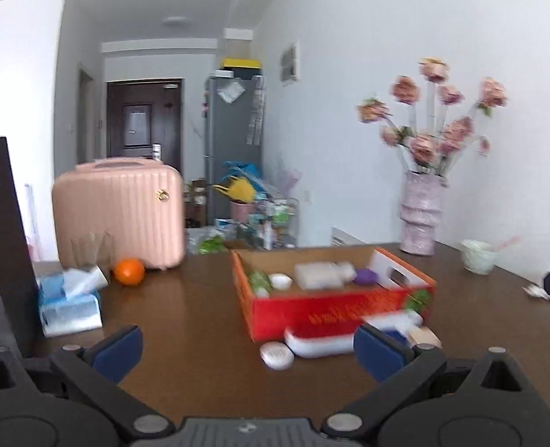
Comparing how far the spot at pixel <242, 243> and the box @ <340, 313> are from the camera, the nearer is the box @ <340, 313>.
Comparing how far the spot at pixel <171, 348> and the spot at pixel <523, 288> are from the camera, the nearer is the spot at pixel <171, 348>.
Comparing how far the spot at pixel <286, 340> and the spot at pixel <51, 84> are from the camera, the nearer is the spot at pixel <286, 340>.
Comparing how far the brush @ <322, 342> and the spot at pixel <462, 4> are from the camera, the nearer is the brush @ <322, 342>.
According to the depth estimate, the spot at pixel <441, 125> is 105.9cm from the camera.
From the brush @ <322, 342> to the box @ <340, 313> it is 7.0cm.
